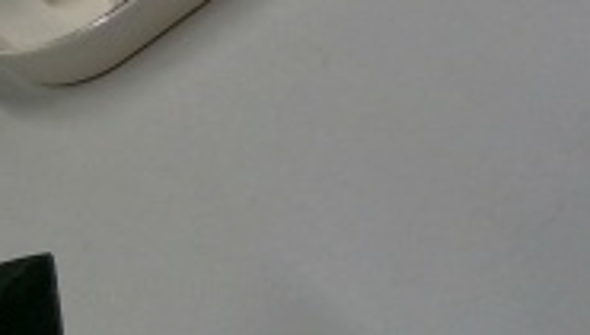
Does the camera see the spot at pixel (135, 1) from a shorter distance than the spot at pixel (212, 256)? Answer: No.
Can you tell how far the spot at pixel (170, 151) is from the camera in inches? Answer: The depth is 7.0 inches.
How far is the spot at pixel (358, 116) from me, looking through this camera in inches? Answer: It's roughly 6.6 inches from the lens.
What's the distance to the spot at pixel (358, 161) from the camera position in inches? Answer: The spot at pixel (358, 161) sits about 6.3 inches away.
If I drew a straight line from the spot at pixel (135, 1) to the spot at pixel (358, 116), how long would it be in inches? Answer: It comes to 2.8 inches.
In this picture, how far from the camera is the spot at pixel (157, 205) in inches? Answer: Around 6.5 inches.
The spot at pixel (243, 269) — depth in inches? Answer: It's about 5.7 inches away.
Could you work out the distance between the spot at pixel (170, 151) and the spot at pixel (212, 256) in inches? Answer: roughly 1.5 inches
